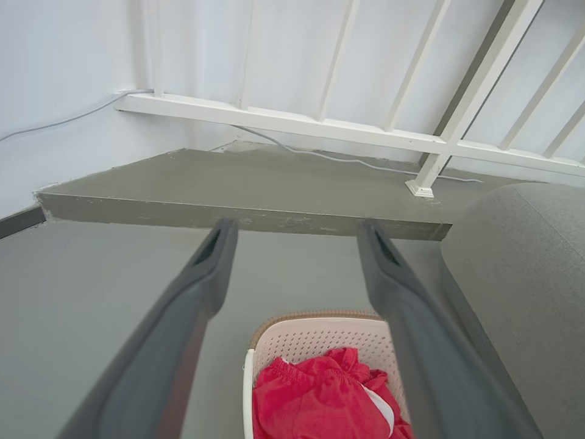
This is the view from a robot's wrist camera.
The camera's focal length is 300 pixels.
**What's the camera depth reading for the surface at (343,194), in millimetres? Answer in JSON.**
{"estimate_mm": 840}

**What's the z-distance of the surface at (492,60) from the camera, in millimetres? Answer in JSON.**
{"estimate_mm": 688}

**In terms of distance from the camera, does the surface at (568,29) exceed the surface at (70,19)? Answer in JSON.**
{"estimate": true}

**Determine whether the surface at (487,153) is positioned farther from the camera than the surface at (489,255). Answer in JSON.**
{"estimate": true}

